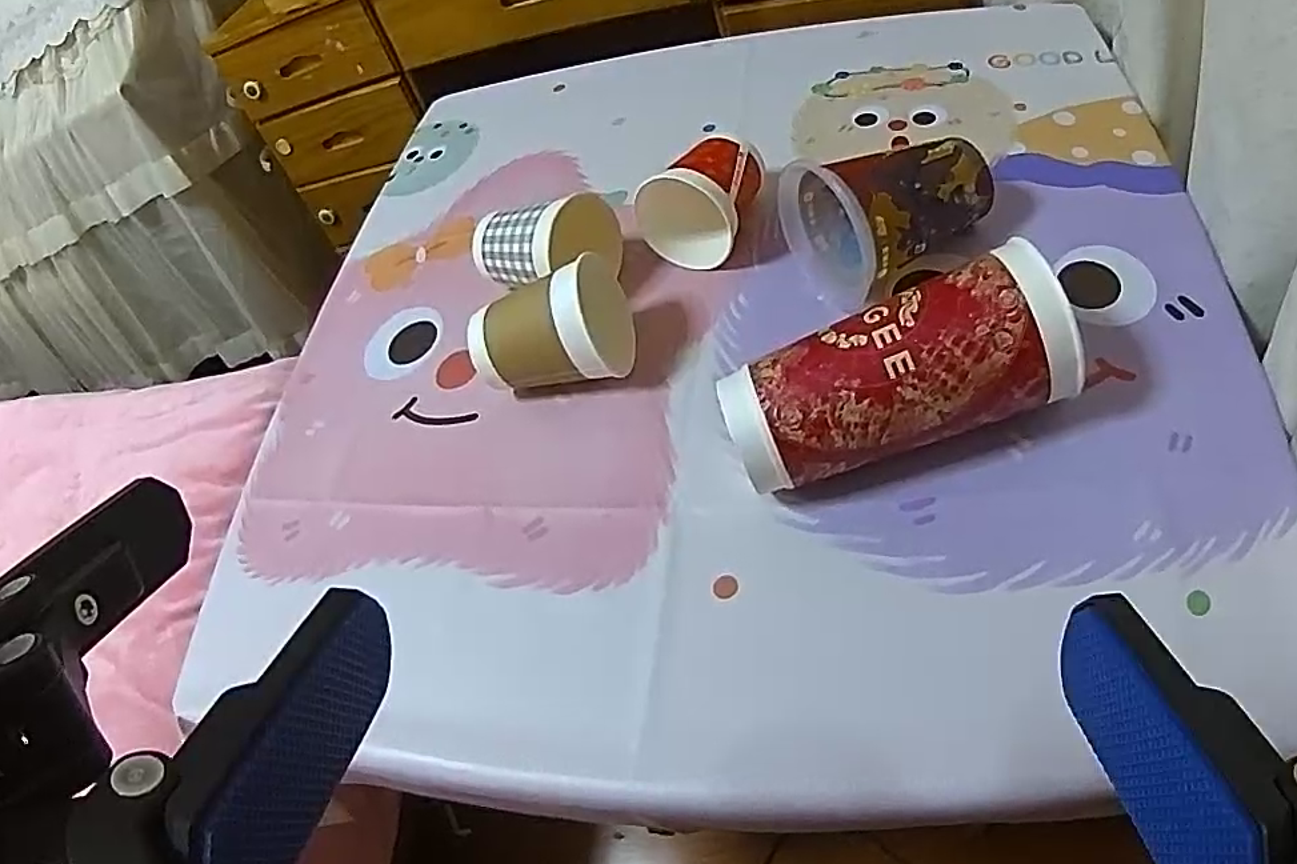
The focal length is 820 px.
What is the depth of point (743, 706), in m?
0.359
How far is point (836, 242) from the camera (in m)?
0.501
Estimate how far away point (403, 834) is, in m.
0.977
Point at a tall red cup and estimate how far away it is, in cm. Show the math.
Location: (904, 382)
Edge pixels: (724, 423), (1073, 304)
Size in the image = √((1073 - 724)² + (423 - 304)²) = 369 px
True size ≈ 17.5 cm
Distance from the camera = focal length × true size / size in the image = 820 × 17.5 / 369 = 38.9 cm
